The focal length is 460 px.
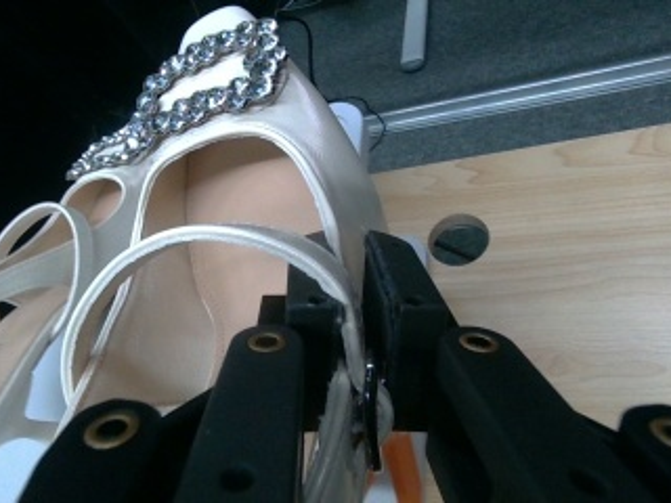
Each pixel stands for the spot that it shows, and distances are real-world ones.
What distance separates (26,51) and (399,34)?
1.072 metres

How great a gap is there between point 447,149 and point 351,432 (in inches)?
47.02

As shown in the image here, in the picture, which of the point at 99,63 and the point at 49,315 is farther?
the point at 99,63

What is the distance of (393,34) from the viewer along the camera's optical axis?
1.503 m

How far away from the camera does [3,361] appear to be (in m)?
0.198

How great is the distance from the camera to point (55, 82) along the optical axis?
0.989 metres

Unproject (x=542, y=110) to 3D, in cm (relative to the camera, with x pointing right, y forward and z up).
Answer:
(50.3, 115.1, 34.7)

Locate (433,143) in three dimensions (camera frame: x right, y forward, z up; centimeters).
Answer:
(25.6, 123.1, 28.7)

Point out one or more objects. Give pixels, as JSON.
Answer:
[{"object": "rhinestone buckle", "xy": [193, 84]}]

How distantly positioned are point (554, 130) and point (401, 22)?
0.688 meters

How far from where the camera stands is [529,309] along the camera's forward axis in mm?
347

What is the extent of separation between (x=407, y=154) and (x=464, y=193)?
0.865m

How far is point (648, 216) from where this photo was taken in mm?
346

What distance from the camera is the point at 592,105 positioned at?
1.105 meters

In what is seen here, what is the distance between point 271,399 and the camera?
60 mm

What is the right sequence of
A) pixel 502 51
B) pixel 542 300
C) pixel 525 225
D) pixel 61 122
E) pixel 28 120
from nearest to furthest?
pixel 542 300 < pixel 525 225 < pixel 28 120 < pixel 61 122 < pixel 502 51

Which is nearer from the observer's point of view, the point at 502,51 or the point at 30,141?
the point at 30,141

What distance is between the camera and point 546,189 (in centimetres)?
38.6
